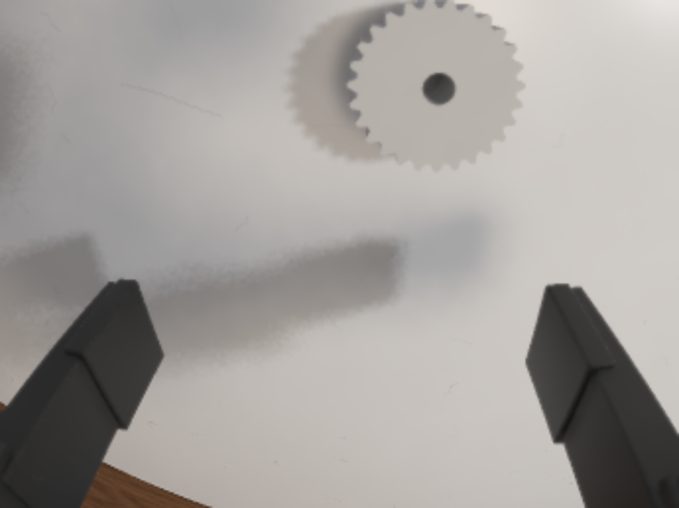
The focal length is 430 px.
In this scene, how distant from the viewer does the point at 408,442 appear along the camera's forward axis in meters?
0.204

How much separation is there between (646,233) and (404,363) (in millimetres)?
108

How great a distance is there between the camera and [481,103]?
9.2 centimetres

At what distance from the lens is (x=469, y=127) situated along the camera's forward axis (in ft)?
0.315

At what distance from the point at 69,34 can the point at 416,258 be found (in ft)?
0.447

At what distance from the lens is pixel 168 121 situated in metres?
0.119

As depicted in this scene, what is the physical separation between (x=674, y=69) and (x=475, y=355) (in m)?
0.130

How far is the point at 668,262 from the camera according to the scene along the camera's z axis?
0.136 metres

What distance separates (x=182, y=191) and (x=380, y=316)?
8.2 centimetres

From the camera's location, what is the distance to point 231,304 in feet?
0.516

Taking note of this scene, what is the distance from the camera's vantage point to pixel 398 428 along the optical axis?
196 millimetres

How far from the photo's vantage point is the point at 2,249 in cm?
15.4

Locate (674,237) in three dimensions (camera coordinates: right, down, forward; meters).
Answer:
(0.128, -0.003, 0.130)

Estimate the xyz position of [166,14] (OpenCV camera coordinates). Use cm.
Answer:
(-5.1, -6.6, 10.1)
